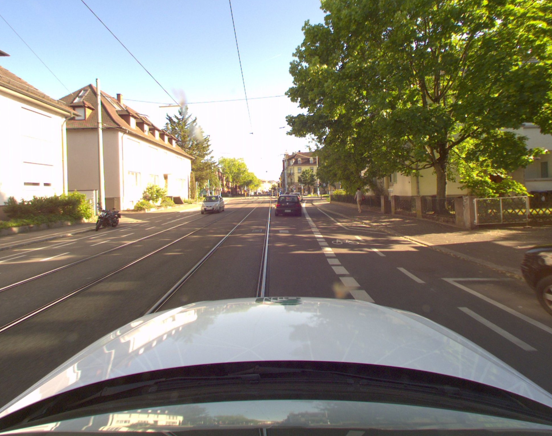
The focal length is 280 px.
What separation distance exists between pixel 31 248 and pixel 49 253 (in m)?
2.10

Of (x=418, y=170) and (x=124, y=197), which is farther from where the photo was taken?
(x=124, y=197)

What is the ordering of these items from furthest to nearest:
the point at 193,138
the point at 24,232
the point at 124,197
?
the point at 193,138, the point at 124,197, the point at 24,232

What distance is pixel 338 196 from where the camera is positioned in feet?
96.7

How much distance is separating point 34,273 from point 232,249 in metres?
4.30

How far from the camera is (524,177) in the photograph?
55.6 ft

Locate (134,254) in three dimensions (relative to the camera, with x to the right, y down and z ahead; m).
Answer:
(-3.77, 0.95, 7.51)

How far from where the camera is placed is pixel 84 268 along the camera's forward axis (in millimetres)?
6188

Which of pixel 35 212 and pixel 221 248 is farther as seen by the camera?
pixel 35 212

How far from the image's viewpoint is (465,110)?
25.1ft

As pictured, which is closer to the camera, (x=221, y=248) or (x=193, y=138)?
(x=221, y=248)

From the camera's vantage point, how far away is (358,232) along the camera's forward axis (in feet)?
34.9

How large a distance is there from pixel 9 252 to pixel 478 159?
15.2 meters

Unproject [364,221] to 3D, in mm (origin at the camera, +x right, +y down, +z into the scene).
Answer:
(4345, 151, 13740)

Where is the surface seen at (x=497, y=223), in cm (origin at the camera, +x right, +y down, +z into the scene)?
(797, 18, 1011)

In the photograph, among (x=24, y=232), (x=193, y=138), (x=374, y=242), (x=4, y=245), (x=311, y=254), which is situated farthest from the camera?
(x=193, y=138)

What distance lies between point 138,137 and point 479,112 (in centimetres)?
2870

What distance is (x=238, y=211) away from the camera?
23.7 m

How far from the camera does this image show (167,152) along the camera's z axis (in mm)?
35460

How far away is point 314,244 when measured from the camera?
8.19m

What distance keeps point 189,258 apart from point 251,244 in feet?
6.92

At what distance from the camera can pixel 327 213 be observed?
19.4 metres

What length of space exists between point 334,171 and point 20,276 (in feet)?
63.4
